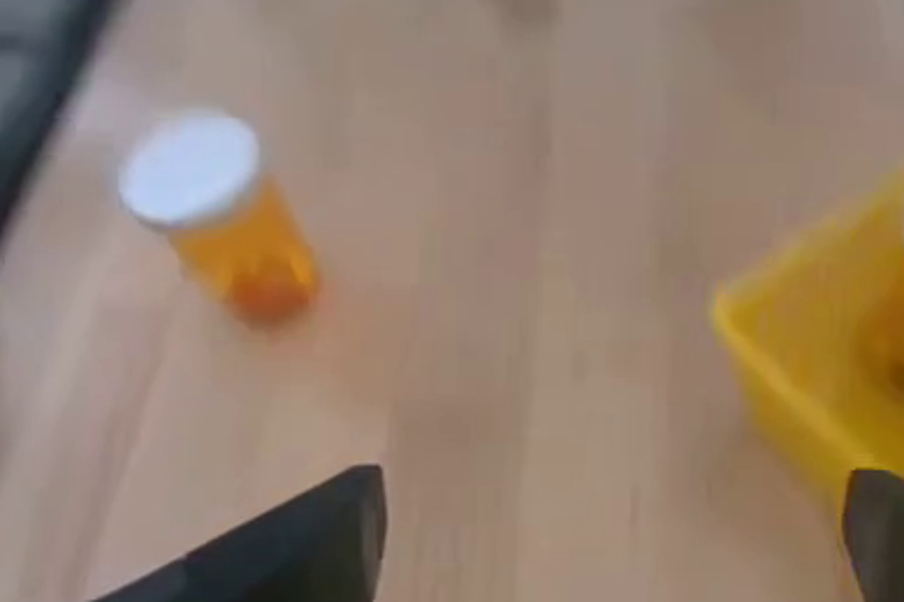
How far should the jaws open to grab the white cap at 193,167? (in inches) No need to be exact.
About 2 in
